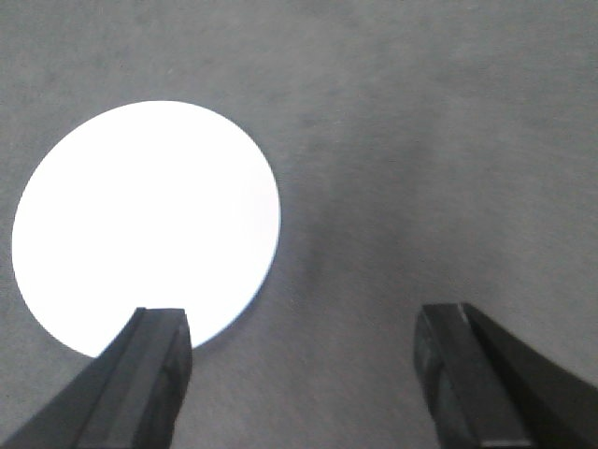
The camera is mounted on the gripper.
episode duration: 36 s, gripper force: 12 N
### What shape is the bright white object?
round

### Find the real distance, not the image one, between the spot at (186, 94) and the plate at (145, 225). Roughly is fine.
Looks like 12 centimetres.

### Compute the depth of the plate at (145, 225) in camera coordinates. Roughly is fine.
Close to 33 centimetres.

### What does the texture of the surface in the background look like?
mottled, with faint blotches

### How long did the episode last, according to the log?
The episode lasted 36 seconds.

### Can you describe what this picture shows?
A round white object lies on a dark grey mottled surface, with two dark gripper fingers reaching in from the bottom edge.

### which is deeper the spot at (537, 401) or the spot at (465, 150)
My answer is the spot at (465, 150).

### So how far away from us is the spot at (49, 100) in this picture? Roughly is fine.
37 centimetres.

